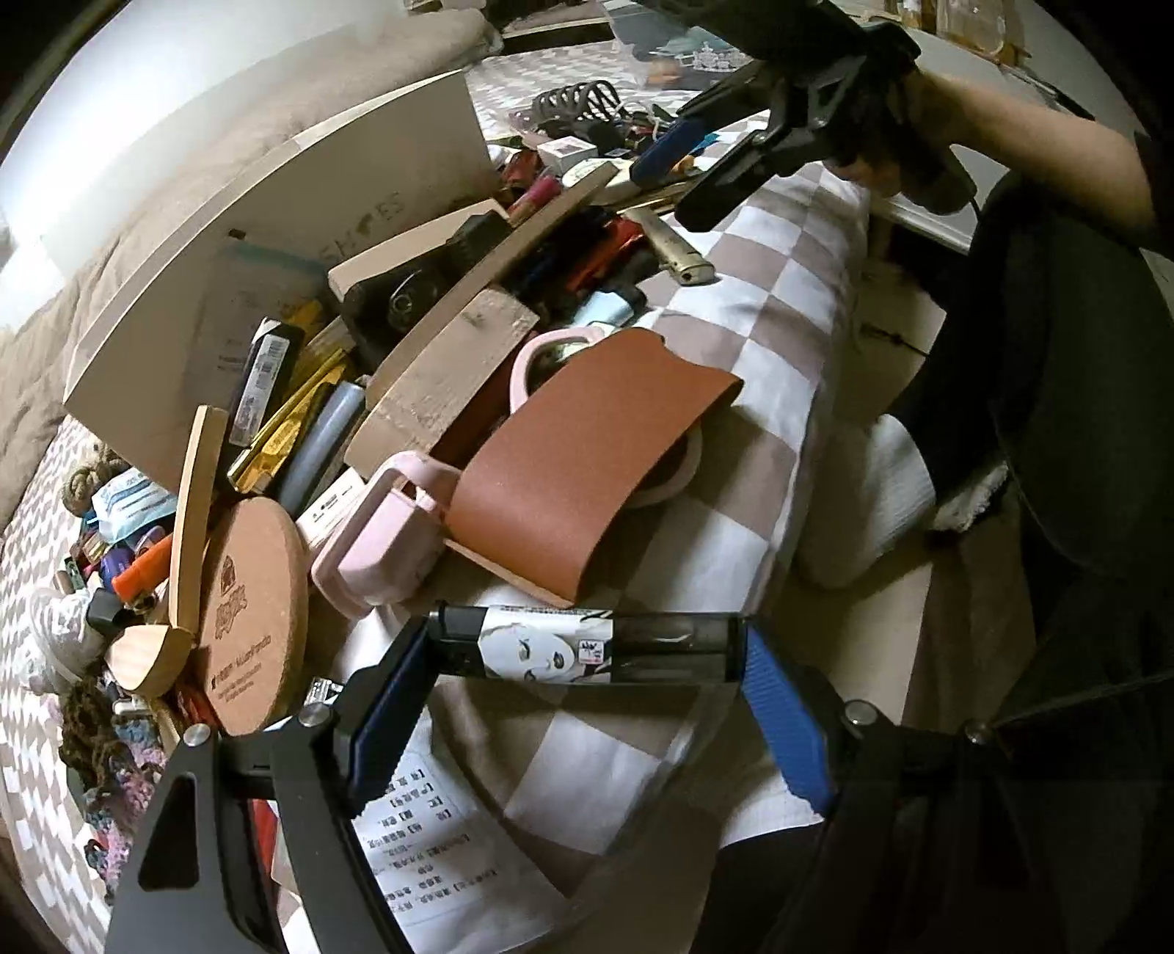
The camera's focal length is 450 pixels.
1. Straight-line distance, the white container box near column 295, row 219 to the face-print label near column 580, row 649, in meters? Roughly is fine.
Roughly 0.24 meters.
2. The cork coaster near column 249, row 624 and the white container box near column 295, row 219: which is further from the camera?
The white container box.
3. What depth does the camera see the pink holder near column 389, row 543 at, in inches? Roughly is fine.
Roughly 4 inches.
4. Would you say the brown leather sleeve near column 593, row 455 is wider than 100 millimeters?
No.
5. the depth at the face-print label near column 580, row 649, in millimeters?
Roughly 105 millimeters.
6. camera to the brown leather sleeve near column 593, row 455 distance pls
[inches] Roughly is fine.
Roughly 5 inches.
